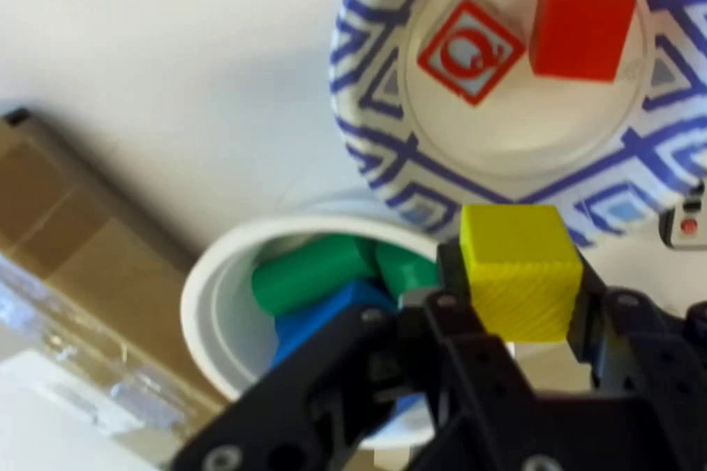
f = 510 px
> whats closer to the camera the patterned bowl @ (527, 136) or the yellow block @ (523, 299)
The yellow block.
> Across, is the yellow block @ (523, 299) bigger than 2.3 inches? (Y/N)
N.
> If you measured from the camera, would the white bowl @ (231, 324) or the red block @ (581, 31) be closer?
The red block.
